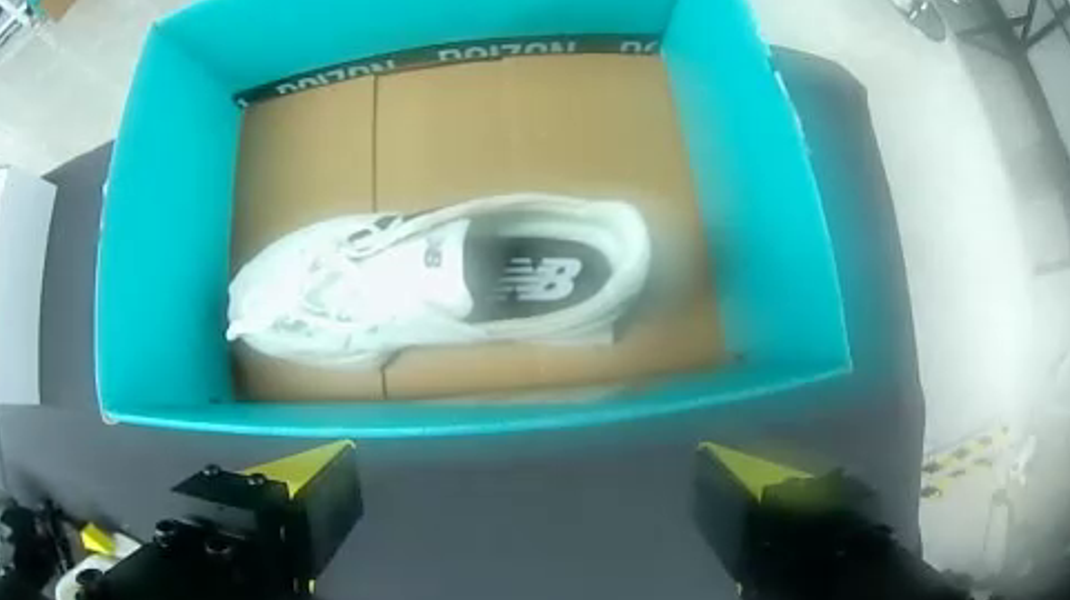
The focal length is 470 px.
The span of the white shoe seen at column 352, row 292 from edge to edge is 7.2 centimetres.
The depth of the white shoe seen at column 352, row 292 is 24.8 centimetres.
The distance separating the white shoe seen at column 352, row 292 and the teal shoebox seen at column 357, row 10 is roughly 20.7 centimetres.
